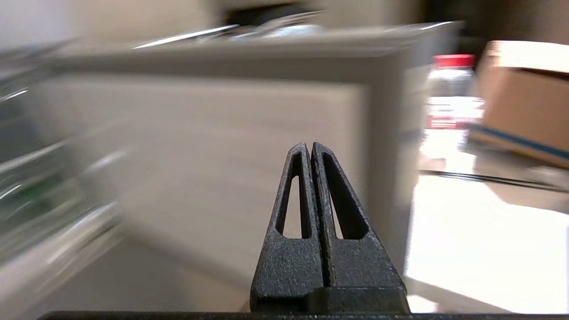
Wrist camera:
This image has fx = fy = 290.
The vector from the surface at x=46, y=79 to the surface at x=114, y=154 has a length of 0.17 m.
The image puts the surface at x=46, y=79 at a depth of 0.47 m.
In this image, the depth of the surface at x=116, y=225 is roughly 0.64 m.
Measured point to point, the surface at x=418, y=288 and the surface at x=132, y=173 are 0.47 m apart.
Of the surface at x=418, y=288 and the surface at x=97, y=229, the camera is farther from the surface at x=97, y=229.
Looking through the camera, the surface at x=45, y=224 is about 0.59 m away.
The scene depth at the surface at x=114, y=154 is 0.48 m.
